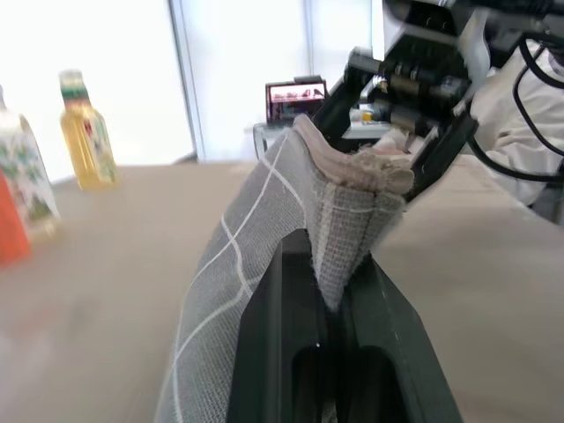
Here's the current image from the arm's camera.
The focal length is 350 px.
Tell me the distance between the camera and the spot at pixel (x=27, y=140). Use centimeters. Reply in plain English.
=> The camera is 39.1cm from the spot at pixel (x=27, y=140).
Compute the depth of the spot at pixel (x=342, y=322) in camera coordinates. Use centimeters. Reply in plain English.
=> The camera is 6.1cm from the spot at pixel (x=342, y=322).
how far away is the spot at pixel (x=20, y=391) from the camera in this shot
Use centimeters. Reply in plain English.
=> Roughly 19.2cm.
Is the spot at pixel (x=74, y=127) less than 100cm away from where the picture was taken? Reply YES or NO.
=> YES.
